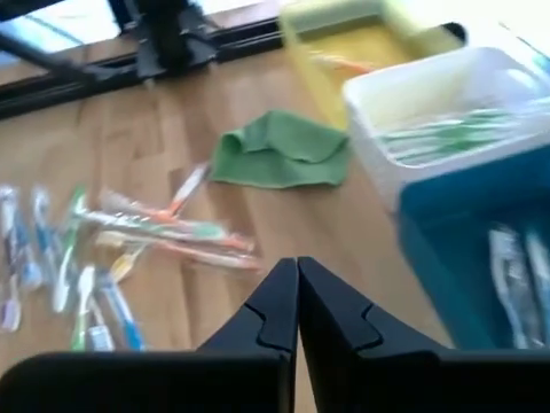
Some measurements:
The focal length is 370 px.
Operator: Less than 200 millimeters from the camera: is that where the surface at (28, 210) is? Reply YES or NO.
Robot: NO.
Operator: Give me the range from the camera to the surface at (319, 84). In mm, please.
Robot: 484
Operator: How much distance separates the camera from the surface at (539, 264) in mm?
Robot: 339
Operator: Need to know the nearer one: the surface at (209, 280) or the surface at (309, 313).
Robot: surface at (309, 313)
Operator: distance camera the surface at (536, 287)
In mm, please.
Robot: 329
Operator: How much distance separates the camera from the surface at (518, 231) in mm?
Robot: 367
